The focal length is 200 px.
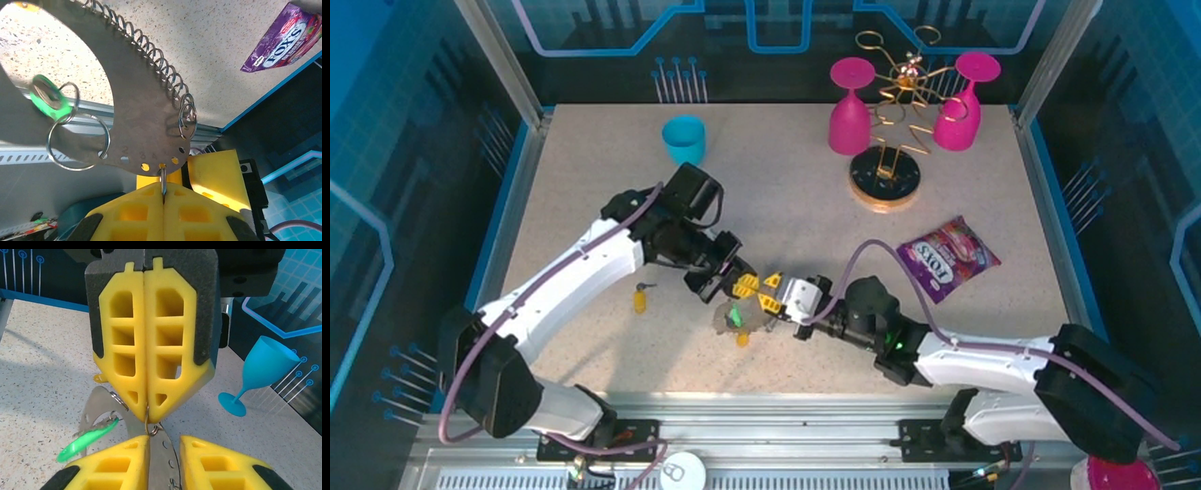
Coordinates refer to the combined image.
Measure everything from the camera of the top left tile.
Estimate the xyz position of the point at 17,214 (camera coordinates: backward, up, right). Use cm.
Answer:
(-49.1, -23.9, -36.3)

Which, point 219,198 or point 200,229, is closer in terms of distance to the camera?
point 200,229

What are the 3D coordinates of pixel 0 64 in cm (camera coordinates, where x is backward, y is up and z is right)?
(-18.9, 5.4, -15.7)

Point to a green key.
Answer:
(48,97)

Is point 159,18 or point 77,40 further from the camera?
point 159,18

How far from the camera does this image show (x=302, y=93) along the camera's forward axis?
0.599 metres

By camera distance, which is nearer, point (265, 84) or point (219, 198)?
point (219, 198)

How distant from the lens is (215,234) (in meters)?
0.057

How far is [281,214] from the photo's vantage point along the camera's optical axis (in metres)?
0.589

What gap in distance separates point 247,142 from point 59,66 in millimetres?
638

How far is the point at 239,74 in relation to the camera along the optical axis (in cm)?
42.5

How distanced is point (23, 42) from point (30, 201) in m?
0.429

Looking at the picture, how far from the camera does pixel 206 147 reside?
77.2 centimetres

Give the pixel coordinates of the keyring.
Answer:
(182, 117)

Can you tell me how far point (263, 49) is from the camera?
1.202 feet

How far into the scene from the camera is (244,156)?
68.3 centimetres

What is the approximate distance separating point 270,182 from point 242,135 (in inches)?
6.85

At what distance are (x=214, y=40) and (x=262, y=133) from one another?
470 millimetres

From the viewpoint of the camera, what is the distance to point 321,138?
560mm
